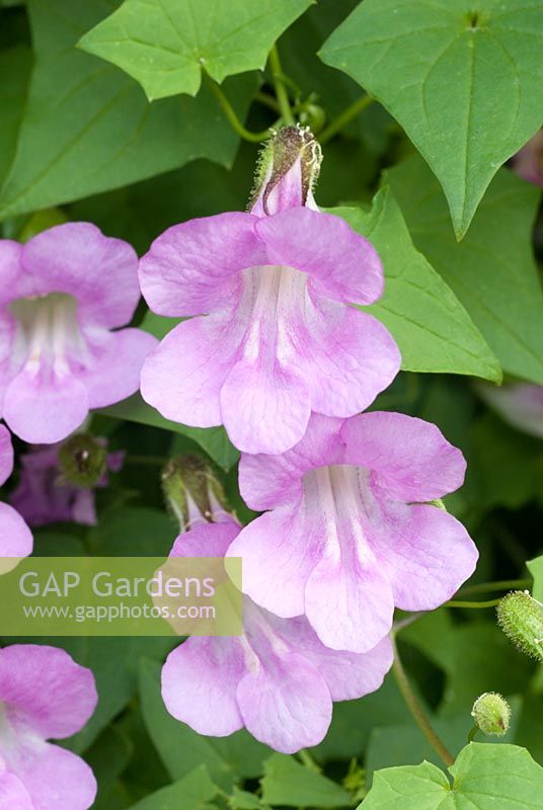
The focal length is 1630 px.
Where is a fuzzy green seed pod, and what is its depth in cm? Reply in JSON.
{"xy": [82, 460], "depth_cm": 36.1}
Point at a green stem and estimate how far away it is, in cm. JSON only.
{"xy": [418, 709], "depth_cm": 33.9}
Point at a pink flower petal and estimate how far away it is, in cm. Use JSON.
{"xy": [324, 253], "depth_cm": 28.4}
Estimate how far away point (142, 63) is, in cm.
31.4
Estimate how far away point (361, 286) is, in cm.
28.8
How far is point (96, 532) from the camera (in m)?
0.38
